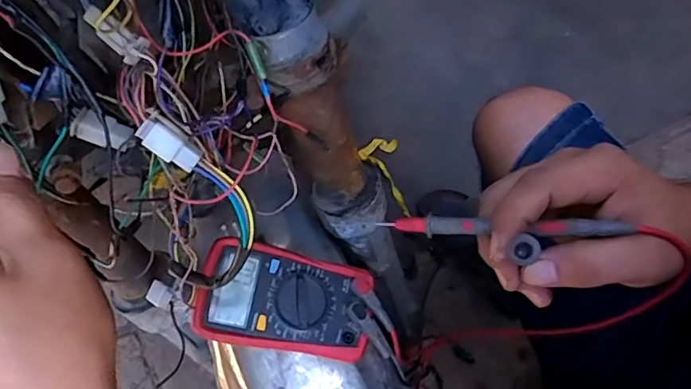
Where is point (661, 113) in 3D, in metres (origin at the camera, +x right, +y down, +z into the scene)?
(0.684, -0.175, 1.143)

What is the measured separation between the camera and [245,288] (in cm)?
39.7

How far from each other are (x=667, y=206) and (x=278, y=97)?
0.791ft

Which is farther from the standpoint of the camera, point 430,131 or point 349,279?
point 430,131

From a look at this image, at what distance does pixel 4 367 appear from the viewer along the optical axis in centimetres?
18.2

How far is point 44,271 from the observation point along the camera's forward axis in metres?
0.199

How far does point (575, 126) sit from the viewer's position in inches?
20.94

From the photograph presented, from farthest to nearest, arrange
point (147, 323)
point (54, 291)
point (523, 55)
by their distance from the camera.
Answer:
point (523, 55) → point (147, 323) → point (54, 291)

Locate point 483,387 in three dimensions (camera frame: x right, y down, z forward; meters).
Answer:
(0.244, 0.340, 0.932)

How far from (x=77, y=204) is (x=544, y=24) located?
1121mm

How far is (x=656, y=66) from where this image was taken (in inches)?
47.11

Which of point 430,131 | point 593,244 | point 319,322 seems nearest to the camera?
point 593,244

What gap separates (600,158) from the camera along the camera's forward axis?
278mm

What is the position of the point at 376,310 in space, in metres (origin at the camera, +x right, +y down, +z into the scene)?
(0.024, 0.087, 0.396)

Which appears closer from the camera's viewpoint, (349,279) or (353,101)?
(349,279)

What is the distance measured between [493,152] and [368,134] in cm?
52.2

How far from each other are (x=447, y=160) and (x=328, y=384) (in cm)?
68.4

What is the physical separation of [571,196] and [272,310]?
0.731 feet

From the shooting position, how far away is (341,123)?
391mm

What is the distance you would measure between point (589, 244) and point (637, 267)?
0.026 meters

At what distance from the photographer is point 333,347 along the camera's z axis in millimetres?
392

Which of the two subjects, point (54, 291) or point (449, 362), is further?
point (449, 362)

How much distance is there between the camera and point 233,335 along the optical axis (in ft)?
1.238
